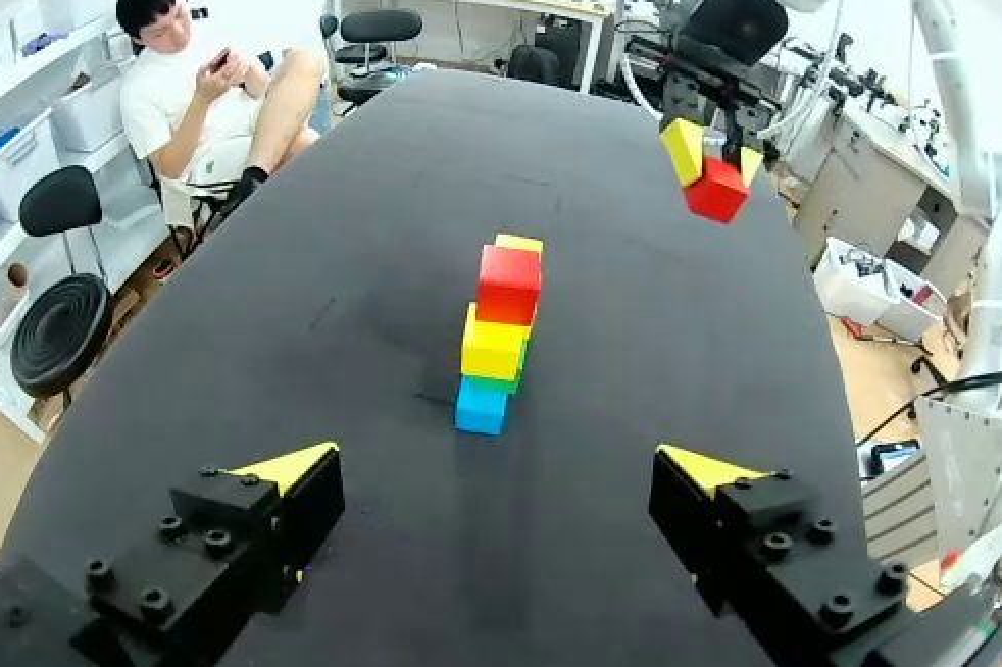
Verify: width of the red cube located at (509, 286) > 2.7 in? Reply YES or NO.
NO.

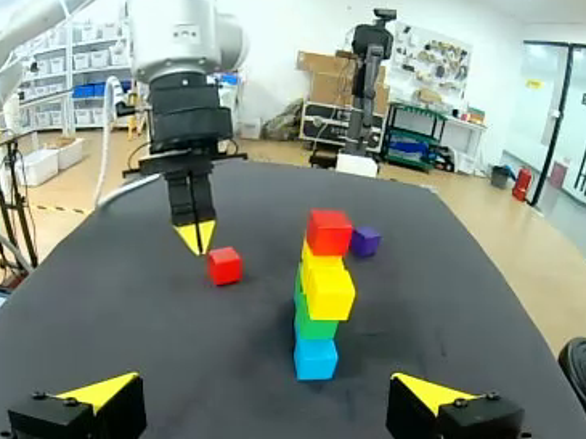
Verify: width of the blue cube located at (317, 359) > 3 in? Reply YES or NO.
NO.

